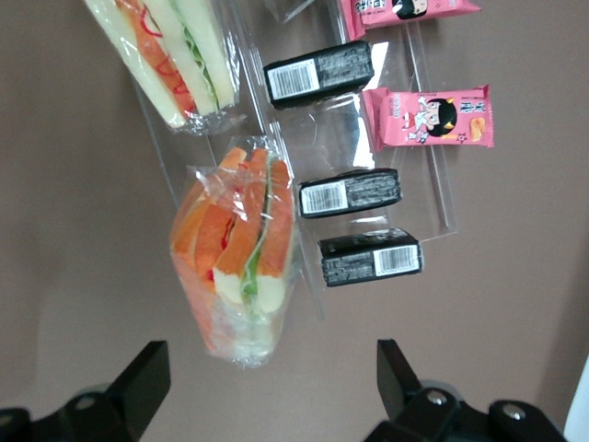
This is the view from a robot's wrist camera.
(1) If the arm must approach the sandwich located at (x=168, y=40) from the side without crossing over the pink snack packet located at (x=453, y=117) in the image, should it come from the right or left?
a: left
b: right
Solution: a
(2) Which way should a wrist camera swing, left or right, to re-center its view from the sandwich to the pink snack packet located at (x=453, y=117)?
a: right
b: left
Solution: a
